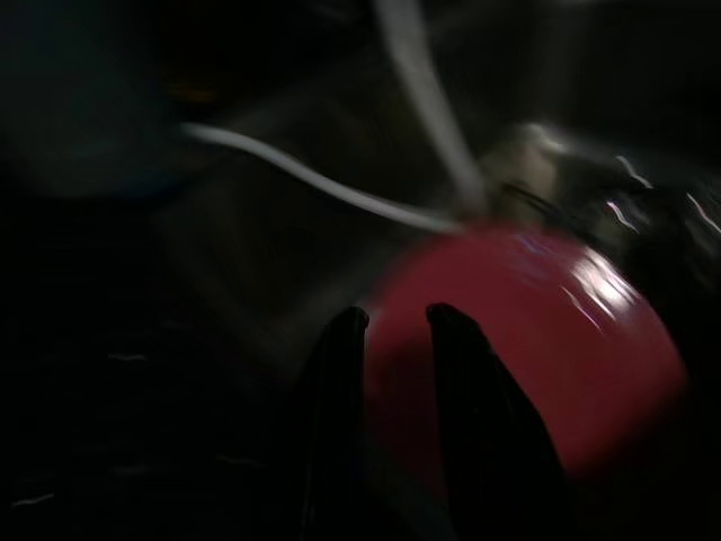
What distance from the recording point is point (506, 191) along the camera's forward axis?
52.1 cm

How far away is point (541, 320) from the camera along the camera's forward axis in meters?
0.232

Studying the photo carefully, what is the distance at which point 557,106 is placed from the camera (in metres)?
0.528

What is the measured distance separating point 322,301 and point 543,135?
1.085 ft

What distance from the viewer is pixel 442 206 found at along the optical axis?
0.464 metres

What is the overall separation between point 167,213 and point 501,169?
0.363 metres

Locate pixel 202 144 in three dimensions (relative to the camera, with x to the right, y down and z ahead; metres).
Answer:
(-0.110, -0.084, 0.310)

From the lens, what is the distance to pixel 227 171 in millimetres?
325

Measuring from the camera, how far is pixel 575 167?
545mm

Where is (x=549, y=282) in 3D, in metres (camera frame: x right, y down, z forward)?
(0.097, 0.007, 0.240)

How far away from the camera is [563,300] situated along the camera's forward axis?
24.1cm

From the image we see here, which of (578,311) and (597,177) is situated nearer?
(578,311)

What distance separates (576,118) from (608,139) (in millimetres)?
45

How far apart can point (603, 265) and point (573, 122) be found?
32.9cm

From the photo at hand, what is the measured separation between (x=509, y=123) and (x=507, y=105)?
0.021 metres

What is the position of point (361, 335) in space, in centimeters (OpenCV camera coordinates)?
(-0.1, 1.4, 9.5)

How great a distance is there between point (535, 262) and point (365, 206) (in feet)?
0.640

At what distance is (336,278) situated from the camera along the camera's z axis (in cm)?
40.8

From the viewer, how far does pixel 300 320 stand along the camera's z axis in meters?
0.378
